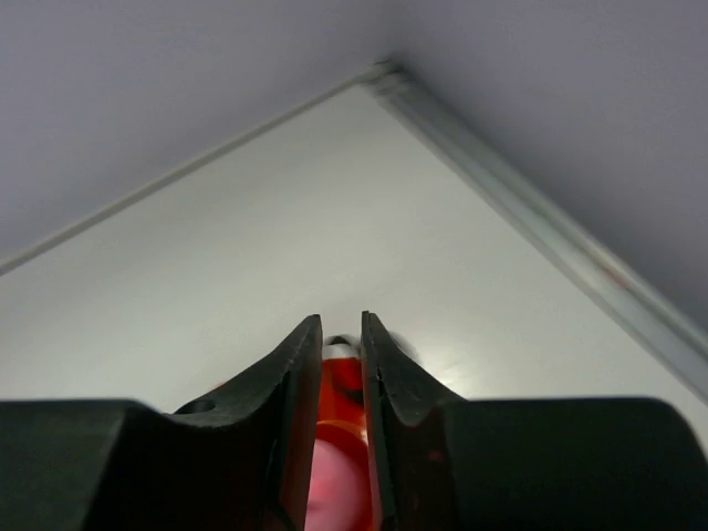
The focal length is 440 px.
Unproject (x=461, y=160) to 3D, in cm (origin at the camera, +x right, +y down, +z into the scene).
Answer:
(11.0, -11.2, 45.4)

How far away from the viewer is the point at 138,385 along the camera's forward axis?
1.290 ft

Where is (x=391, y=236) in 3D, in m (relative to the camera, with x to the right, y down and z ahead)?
(0.034, -0.031, 0.423)

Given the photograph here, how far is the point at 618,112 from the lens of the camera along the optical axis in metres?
0.356

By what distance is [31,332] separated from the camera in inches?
17.82

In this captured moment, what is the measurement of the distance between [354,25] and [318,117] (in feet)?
0.380

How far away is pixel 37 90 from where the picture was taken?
0.442 metres

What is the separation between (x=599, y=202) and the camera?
0.406m

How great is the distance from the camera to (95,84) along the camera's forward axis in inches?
18.08

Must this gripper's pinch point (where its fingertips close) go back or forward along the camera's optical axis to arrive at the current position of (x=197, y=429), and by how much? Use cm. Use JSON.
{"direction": "back", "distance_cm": 10.1}

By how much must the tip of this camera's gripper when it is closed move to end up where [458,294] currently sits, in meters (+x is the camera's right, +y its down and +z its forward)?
(0.093, 0.003, 0.226)

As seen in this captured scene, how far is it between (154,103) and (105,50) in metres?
0.070

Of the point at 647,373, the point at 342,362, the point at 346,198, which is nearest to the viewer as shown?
the point at 342,362

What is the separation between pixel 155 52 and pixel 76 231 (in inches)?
9.11

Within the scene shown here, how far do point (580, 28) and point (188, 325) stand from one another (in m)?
0.429

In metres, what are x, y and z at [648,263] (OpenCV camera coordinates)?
(0.248, -0.004, 0.367)

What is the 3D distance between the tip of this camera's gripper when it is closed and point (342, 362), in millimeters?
127

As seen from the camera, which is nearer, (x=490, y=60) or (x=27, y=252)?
(x=490, y=60)

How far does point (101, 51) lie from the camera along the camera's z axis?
1.441 feet

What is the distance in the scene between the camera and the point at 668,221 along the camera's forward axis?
13.94 inches

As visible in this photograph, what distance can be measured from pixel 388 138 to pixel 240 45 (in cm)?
19.7

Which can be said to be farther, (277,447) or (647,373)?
(647,373)

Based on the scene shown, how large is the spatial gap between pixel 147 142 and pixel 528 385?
19.50 inches

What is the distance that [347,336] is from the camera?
1.223ft

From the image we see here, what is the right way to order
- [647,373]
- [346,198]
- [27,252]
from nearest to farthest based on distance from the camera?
[647,373] < [346,198] < [27,252]

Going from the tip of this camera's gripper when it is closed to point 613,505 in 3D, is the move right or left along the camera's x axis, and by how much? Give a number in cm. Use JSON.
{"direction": "right", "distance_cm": 2.3}
